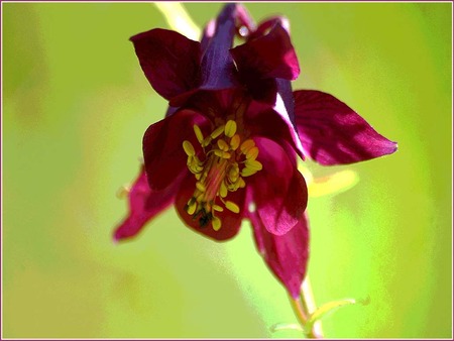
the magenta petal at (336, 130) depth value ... 6 inches
